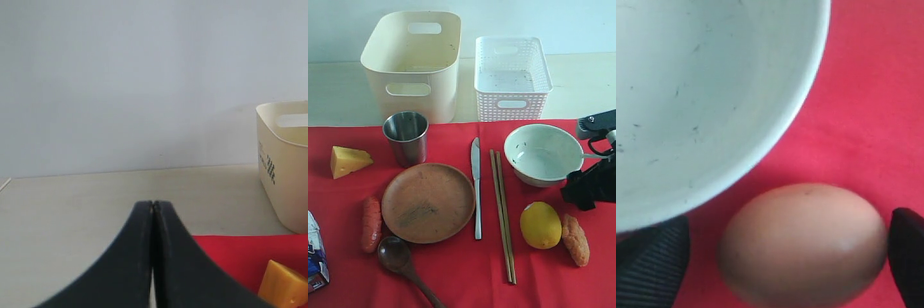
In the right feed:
In this picture, how far from the camera is the egg near <802, 249>?
[A] 0.668m
[B] 0.099m
[C] 0.353m
[D] 0.187m
Answer: [B]
I need to know: is the point at <800, 255> nearer the camera than the point at <668, 92> is?
[A] No
[B] Yes
Answer: [B]
Camera-to-point at <631, 81> range?
[A] 0.135m
[B] 0.080m
Answer: [A]
the depth at the point at <702, 52>?
[A] 0.217m
[B] 0.137m
Answer: [B]
Give me the range from the camera to the point at <688, 43>.
[A] 1.035m
[B] 0.270m
[C] 0.529m
[D] 0.138m
Answer: [D]
Let me check the distance from the egg near <802, 249> to the point at <668, 92>.
[A] 0.081m
[B] 0.177m
[C] 0.262m
[D] 0.120m
Answer: [A]
Estimate depth: the point at <672, 23>.
[A] 0.071m
[B] 0.037m
[C] 0.270m
[D] 0.139m
Answer: [D]
From where this photo was taken, how far away is the point at <696, 101>?
[A] 0.205m
[B] 0.132m
Answer: [B]
